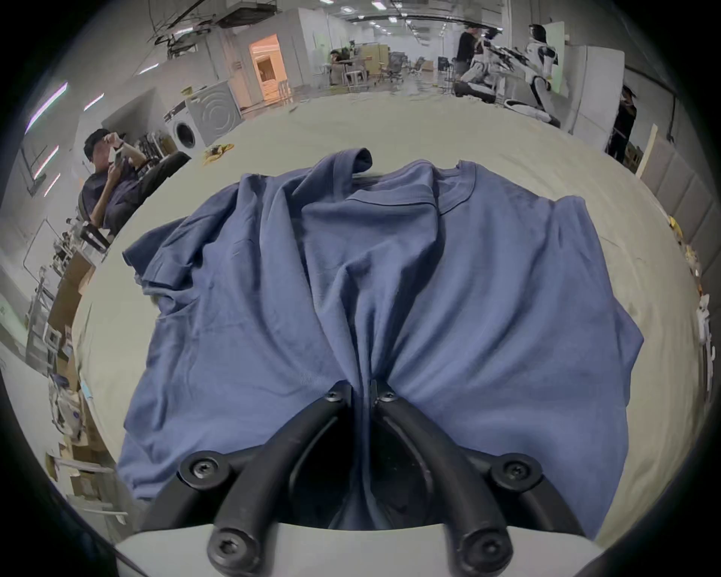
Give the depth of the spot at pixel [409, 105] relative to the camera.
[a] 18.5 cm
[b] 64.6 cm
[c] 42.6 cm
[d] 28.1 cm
c

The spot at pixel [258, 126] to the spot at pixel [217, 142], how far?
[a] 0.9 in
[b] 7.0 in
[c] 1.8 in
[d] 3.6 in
b

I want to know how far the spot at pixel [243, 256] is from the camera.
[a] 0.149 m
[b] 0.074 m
a

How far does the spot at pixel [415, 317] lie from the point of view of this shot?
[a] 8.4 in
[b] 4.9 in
b

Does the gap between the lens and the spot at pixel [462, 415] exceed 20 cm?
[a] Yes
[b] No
b

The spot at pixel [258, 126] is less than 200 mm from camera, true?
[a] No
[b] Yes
a

